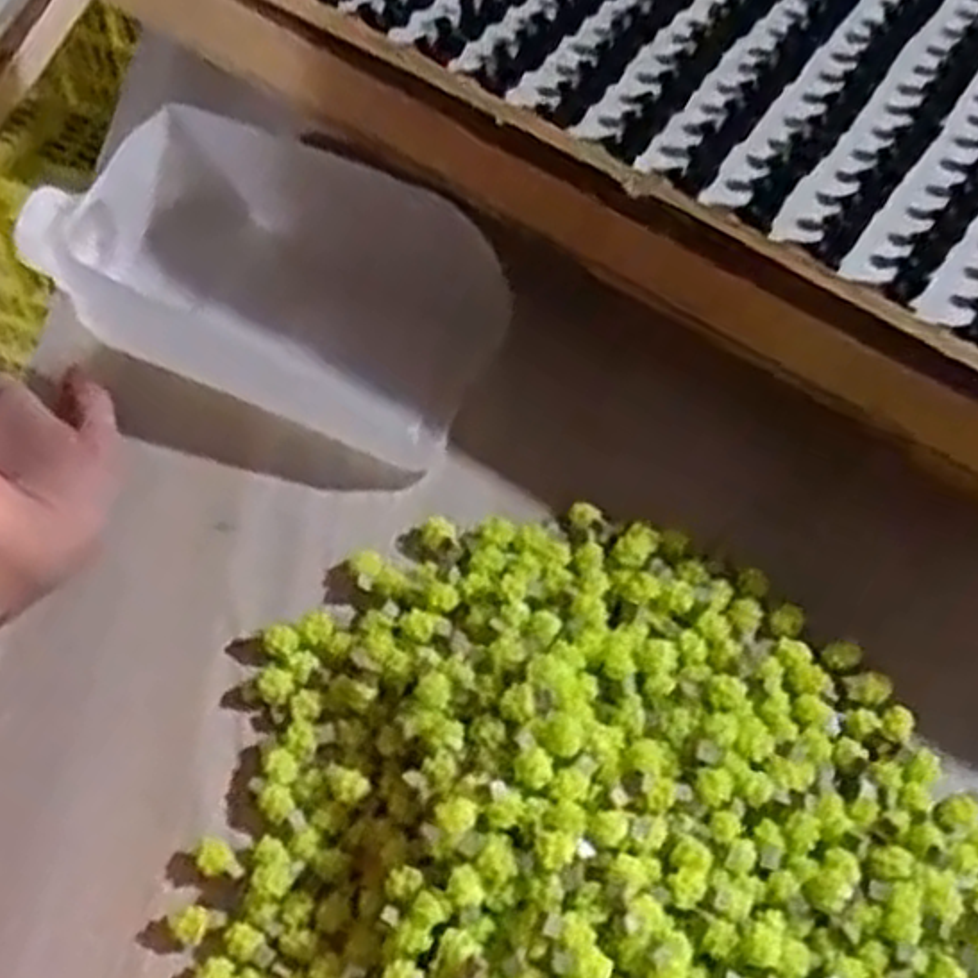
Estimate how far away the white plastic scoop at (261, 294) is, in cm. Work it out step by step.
Endpoints: (43, 187), (481, 379)
True size ≈ 20.9 cm
Apparent size = sqrt((481 - 43)^2 + (379 - 187)^2) = 478 px
Focal length ≈ 1260 px
Distance from the camera = focal length * true size / apparent size = 1260 * 20.9 / 478 = 55.1 cm
